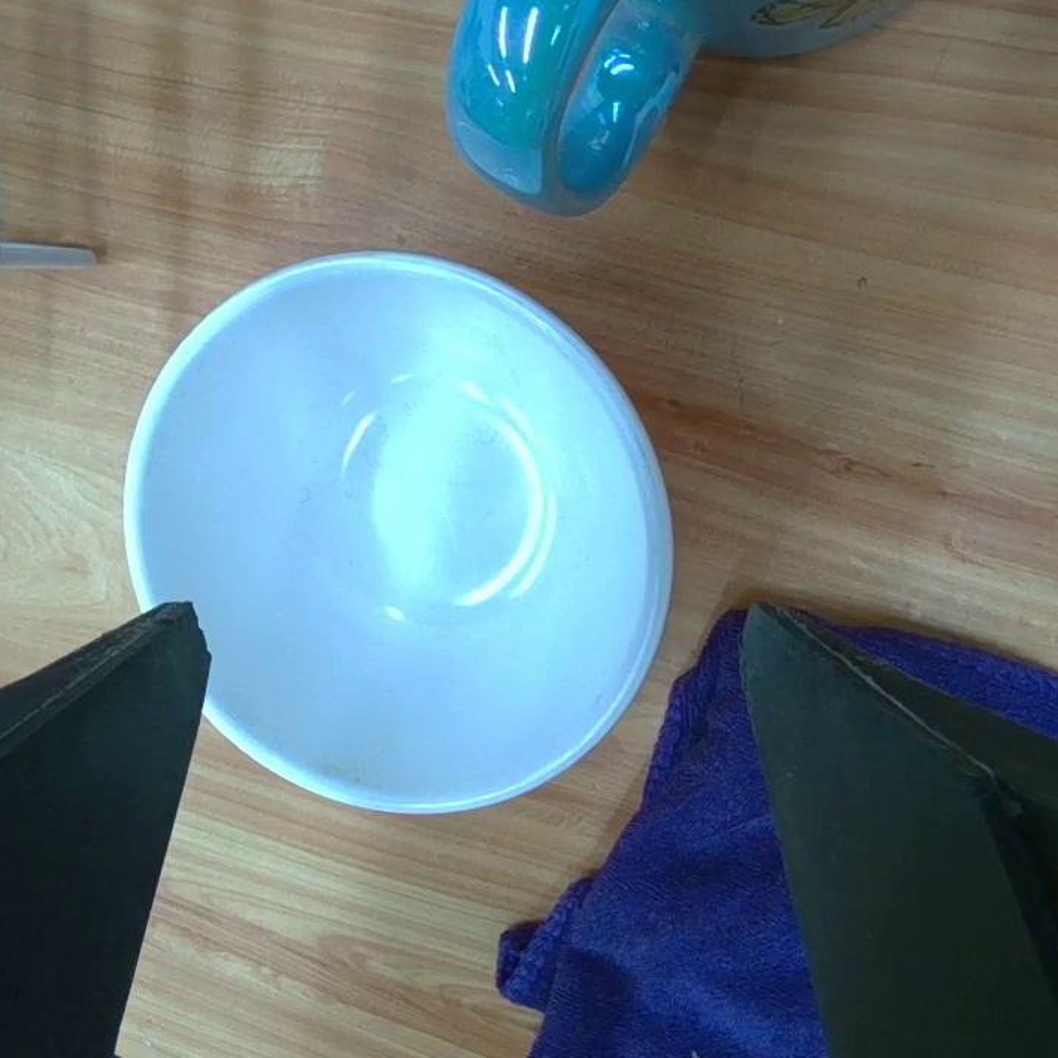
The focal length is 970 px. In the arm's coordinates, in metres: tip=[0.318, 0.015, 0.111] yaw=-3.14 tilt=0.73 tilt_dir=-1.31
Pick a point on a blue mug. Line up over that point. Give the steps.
Blue mug: pixel (576, 52)
Going straight down, the gripper lands at: (552, 527)
Offset right in the picture ~ 0.016 m
Offset up in the picture ~ 0.081 m
Picture right, in the arm's axes = (cos(yaw), sin(yaw)) = (cos(-3.14), sin(-3.14)) = (-1.000, -0.002)
Picture up, in the arm's axes = (-sin(yaw), cos(yaw)) = (0.002, -1.000)
Move = offset right * picture right + offset up * picture up = 0.016 * (-1.000, -0.002) + 0.081 * (0.002, -1.000) = (-0.016, -0.081) m
Goal = tip + move = (0.318, 0.015) + (-0.016, -0.081) = (0.302, -0.066) m
Length of the move = sqrt((-0.016)**2 + (-0.081)**2) = 0.083 m
Lined up already (within 0.02 m)? 0.083 >= 0.02, so no
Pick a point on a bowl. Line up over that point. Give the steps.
Bowl: pixel (397, 511)
Going straight down, the gripper lands at: (552, 527)
Offset right in the picture ~ -0.041 m
Offset up in the picture ~ 0.001 m
Picture right, in the arm's axes = (cos(yaw), sin(yaw)) = (cos(-3.14), sin(-3.14)) = (-1.000, -0.002)
Picture up, in the arm's axes = (-sin(yaw), cos(yaw)) = (0.002, -1.000)
Move = offset right * picture right + offset up * picture up = -0.041 * (-1.000, -0.002) + 0.001 * (0.002, -1.000) = (0.041, -0.001) m
Goal = tip + move = (0.318, 0.015) + (0.041, -0.001) = (0.359, 0.014) m
Length of the move = sqrt(0.041**2 + (-0.001)**2) = 0.041 m
Lined up already (within 0.02 m)? 0.041 >= 0.02, so no
